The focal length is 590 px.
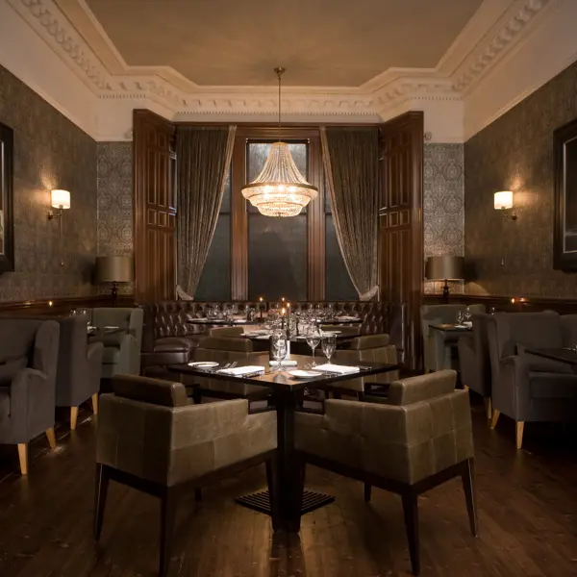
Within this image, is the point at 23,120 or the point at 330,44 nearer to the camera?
the point at 23,120

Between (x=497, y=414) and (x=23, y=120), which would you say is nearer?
(x=497, y=414)

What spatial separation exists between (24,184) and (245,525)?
14.7 ft

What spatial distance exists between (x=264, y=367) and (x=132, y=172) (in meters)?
5.87

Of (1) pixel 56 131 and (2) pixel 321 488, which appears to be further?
(1) pixel 56 131

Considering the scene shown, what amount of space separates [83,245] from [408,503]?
645 centimetres

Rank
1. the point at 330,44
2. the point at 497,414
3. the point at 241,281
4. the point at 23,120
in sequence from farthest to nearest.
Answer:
the point at 241,281
the point at 330,44
the point at 23,120
the point at 497,414

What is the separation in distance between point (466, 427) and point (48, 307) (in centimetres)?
510

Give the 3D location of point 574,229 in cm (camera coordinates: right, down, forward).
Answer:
(264, -54, 548)

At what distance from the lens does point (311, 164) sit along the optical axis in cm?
926

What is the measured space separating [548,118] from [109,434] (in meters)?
5.34

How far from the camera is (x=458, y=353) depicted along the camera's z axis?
6844 millimetres

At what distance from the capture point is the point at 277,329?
541 centimetres

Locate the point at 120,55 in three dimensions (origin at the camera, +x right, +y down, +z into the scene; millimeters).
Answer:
(-2163, -3006, 7664)

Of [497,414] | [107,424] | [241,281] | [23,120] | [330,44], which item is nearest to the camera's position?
[107,424]

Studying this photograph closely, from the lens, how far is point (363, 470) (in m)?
2.70

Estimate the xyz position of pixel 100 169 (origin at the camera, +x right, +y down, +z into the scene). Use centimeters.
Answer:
(-270, -171, 855)

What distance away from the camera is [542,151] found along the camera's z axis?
620cm

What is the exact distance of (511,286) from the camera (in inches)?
276

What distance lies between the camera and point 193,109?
9.10 meters

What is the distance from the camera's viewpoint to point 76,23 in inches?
262

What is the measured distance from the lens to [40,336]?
4.33 metres

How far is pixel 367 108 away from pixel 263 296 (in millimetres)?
3321
